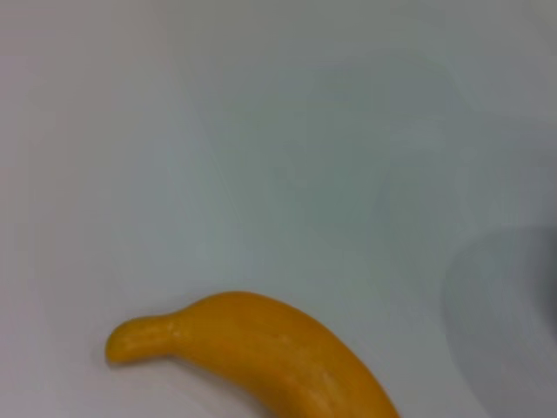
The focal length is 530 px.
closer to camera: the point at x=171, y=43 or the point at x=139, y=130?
The point at x=139, y=130 is nearer the lens.
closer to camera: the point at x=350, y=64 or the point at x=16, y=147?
The point at x=16, y=147 is nearer the lens.
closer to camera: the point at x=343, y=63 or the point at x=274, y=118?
The point at x=274, y=118 is nearer the lens.
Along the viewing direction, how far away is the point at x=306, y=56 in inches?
It's about 13.4 inches away.
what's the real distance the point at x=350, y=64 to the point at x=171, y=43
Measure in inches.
I get 4.5 inches.
